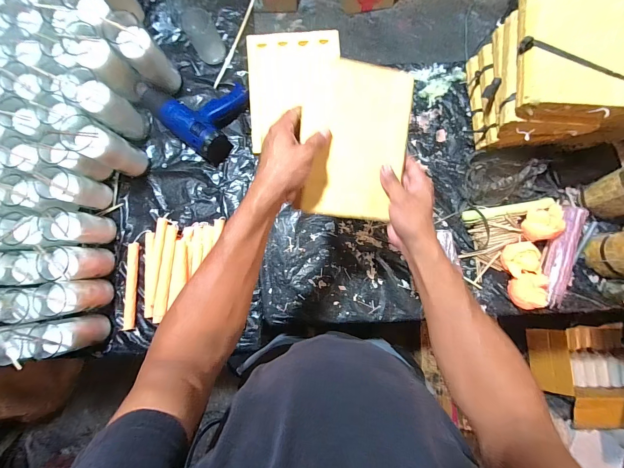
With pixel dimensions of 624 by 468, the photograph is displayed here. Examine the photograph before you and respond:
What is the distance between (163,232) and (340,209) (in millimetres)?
439

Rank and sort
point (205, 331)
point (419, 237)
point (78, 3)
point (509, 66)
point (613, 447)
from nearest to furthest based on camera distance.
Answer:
1. point (205, 331)
2. point (419, 237)
3. point (509, 66)
4. point (78, 3)
5. point (613, 447)

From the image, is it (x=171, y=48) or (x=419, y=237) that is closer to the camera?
(x=419, y=237)

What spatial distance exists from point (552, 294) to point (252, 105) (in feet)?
2.262

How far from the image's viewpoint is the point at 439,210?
0.661 metres

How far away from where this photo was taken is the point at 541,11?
0.467 metres

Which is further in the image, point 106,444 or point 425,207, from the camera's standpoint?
point 425,207

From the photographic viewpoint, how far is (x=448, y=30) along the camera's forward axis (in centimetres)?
142.6

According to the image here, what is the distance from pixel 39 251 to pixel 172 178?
0.285 metres

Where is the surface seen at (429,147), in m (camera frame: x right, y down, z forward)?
(0.275, -0.202, 0.676)

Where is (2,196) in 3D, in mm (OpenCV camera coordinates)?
(-618, -74, 577)

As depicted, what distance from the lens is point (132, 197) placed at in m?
0.688

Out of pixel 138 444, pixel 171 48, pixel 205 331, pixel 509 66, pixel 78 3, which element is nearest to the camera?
pixel 138 444

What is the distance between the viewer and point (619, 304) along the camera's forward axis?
611 millimetres

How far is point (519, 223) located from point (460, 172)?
0.539 ft

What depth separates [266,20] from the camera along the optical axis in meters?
1.475

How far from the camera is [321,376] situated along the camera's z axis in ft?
1.015

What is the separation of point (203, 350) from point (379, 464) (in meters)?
0.215

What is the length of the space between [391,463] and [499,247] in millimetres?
547

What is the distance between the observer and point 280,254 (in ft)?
2.144

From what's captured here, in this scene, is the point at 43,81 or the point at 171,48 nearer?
the point at 43,81

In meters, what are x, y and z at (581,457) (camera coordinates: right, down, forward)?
(1.045, 0.868, 1.119)

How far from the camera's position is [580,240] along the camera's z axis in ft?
2.006
